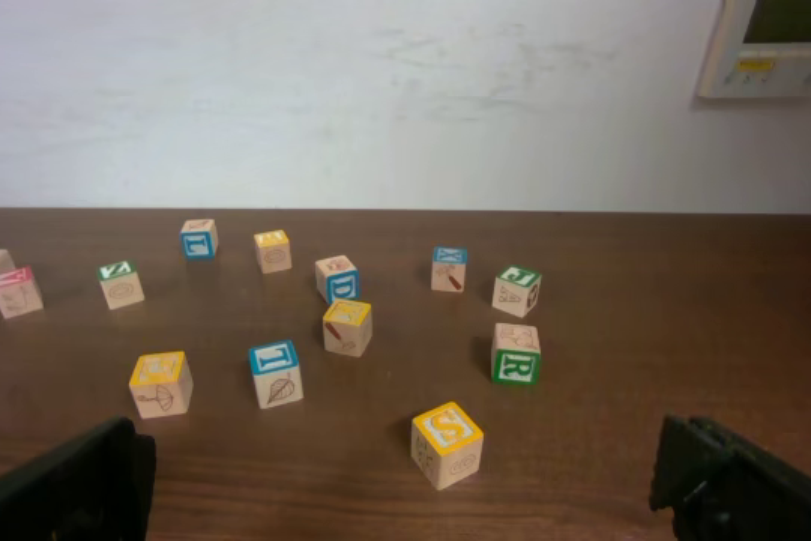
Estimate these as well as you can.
Tell me: left or right, which way does the green R-sided cube located at [514, 361] have to move in this photo to be in line with the gripper? Answer: left
Is the direct distance between the W-sided cube located at [274, 362] and the gripper's fingertips over 110mm? Answer: yes
